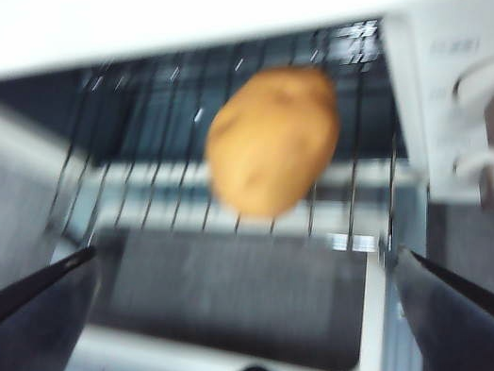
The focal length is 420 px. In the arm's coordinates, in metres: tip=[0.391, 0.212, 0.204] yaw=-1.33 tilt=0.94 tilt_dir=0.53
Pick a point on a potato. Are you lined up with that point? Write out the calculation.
Potato: pixel (271, 139)
Going straight down, the gripper lands at: (345, 341)
Error right in the picture ≈ -0.002 m
Error up in the picture ≈ 0.067 m
Picture right, in the arm's axes = (cos(yaw), sin(yaw)) = (cos(-1.33), sin(-1.33)) = (0.238, -0.971)
Picture up, in the arm's axes = (-sin(yaw), cos(yaw)) = (0.971, 0.238)
Move = error right × picture right + error up × picture up = -0.002 × (0.238, -0.971) + 0.067 × (0.971, 0.238) = (0.065, 0.018) m
Target = tip + move = (0.391, 0.212) + (0.065, 0.018) = (0.456, 0.230) m
Distance to move = √(0.065² + 0.018²) = 0.067 m
Lined up (within 0.02 m)? 0.067 ≥ 0.02, so no
